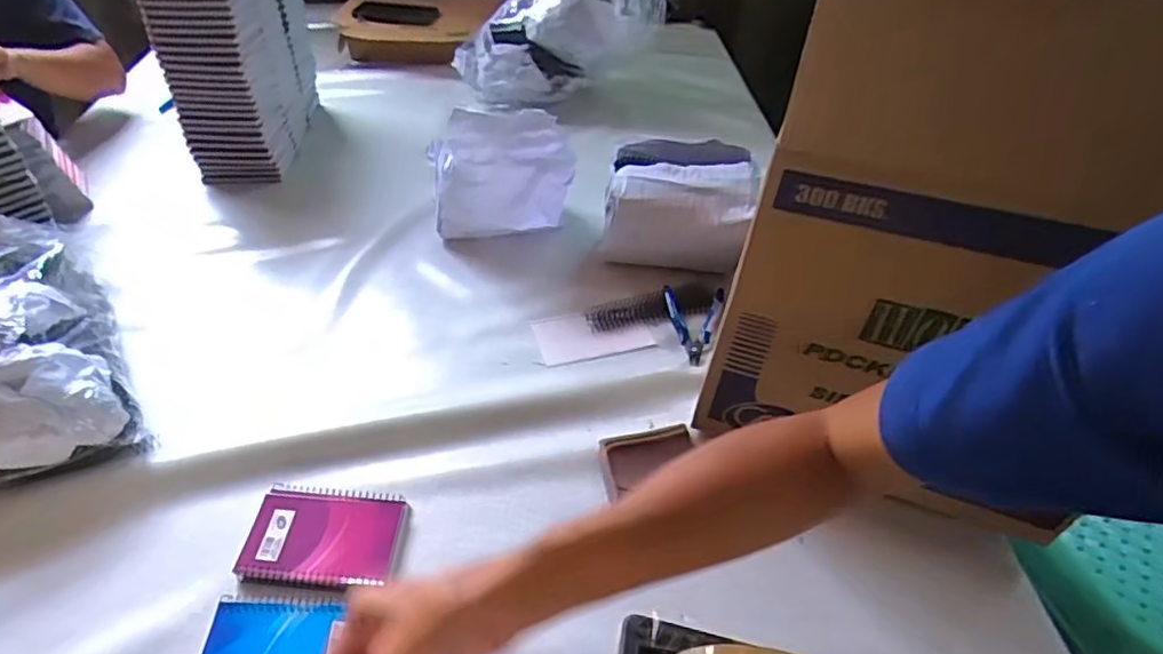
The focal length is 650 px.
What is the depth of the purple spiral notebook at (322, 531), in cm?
57.2
